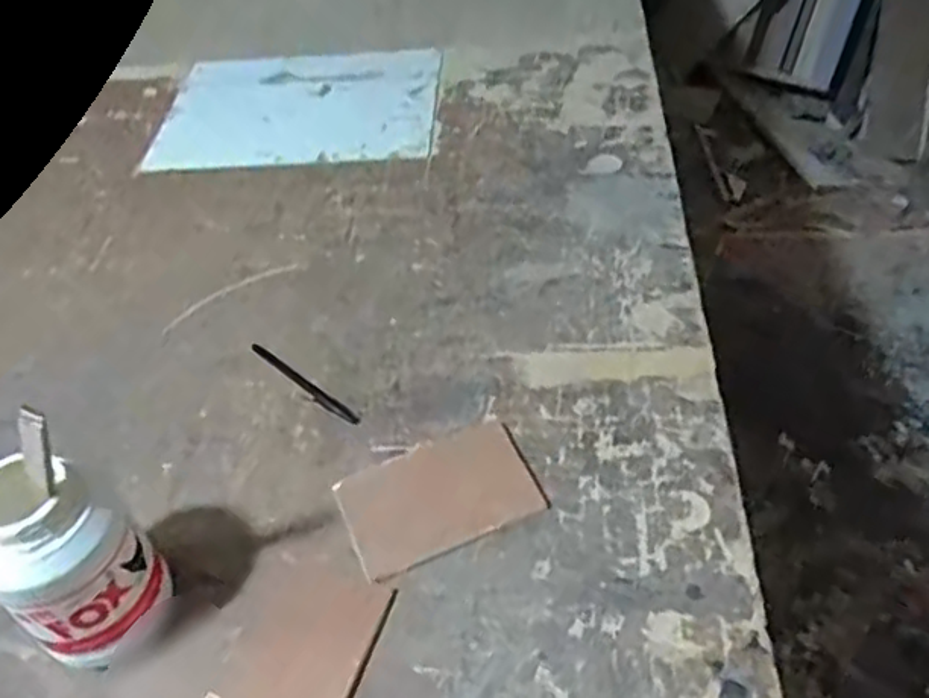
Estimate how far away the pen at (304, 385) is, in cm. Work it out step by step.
Edges: (251, 347), (358, 425)
True span across the view ≈ 12.3 cm
Apparent span = sqrt((358 - 251)^2 + (425 - 347)^2) = 132 px
Focal length ≈ 850 px
Distance = focal length * true span / apparent span = 850 * 12.3 / 132 = 79.2 cm
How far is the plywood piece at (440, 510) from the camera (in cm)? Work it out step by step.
Edges: (350, 540), (526, 461)
True span across the view ≈ 15.5 cm
Apparent span = sqrt((526 - 350)^2 + (540 - 461)^2) = 193 px
Distance = focal length * true span / apparent span = 850 * 15.5 / 193 = 68.3 cm
